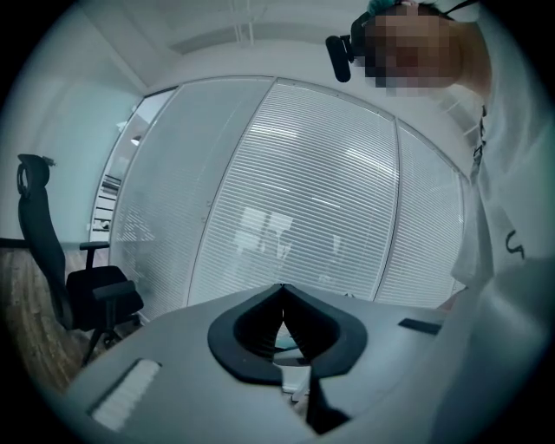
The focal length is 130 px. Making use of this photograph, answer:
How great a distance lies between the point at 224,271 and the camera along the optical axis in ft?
2.299

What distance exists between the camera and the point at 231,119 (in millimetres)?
794

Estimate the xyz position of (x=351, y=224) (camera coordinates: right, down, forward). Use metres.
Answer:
(0.428, 0.019, 0.705)

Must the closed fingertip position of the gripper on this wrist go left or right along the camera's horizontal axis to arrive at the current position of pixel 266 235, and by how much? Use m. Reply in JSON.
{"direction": "left", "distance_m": 0.072}

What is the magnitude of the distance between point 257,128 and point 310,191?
57.1 centimetres

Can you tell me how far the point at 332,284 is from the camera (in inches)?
26.45

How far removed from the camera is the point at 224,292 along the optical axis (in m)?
0.687

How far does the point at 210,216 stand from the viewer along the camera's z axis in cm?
73.2

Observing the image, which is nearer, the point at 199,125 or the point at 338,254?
the point at 338,254

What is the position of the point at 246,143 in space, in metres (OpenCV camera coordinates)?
(-0.207, -0.509, 0.772)

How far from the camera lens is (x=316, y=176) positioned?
738mm

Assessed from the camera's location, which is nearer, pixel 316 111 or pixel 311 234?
pixel 311 234

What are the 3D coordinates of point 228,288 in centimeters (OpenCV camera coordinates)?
(-29.2, 39.6, 69.0)

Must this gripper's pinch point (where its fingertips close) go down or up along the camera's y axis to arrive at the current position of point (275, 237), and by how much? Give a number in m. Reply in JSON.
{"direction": "down", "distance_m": 0.036}

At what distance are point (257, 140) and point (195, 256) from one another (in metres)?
0.829

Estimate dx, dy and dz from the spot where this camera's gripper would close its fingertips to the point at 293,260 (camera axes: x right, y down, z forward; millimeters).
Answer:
(75, 164, 585)

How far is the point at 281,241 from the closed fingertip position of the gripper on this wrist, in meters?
0.601

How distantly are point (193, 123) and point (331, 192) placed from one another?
1187 mm

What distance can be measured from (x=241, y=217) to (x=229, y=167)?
328mm

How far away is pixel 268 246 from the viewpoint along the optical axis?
0.707 metres

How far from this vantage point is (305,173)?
0.742m

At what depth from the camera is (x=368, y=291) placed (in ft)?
2.152

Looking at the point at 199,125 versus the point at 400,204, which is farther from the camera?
the point at 199,125

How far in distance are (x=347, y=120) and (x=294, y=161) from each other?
0.585 meters

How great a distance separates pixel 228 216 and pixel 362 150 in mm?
982
